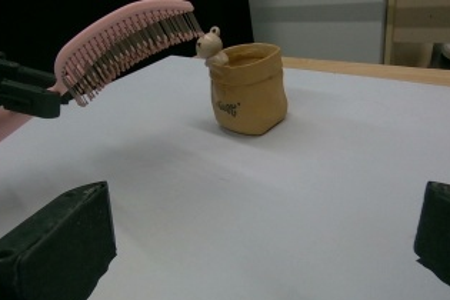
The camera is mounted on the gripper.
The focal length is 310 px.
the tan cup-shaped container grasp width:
2.9 inches
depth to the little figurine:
12.0 inches
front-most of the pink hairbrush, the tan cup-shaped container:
The pink hairbrush
